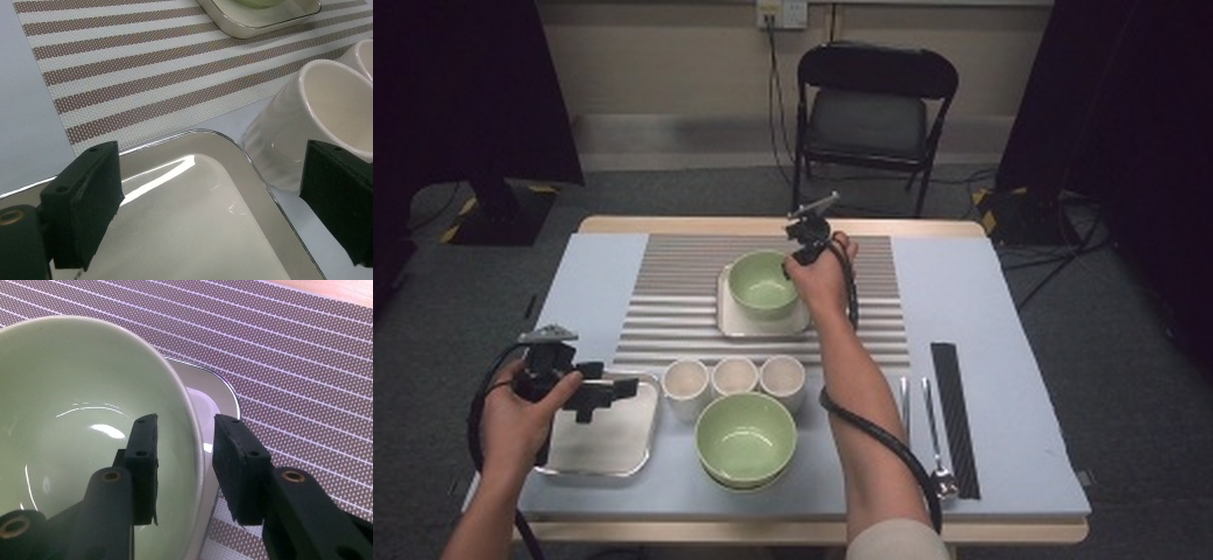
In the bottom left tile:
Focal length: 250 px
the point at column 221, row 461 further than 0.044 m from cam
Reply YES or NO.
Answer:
YES.
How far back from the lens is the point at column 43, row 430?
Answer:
0.140 m.
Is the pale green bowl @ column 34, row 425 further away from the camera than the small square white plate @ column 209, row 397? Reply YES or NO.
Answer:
NO.
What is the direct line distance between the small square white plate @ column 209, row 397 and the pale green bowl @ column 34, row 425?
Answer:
0.104 m.
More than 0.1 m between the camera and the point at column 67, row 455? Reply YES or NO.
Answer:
YES.
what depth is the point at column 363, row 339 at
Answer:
0.173 m.
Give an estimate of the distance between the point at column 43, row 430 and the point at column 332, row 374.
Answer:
0.180 m.
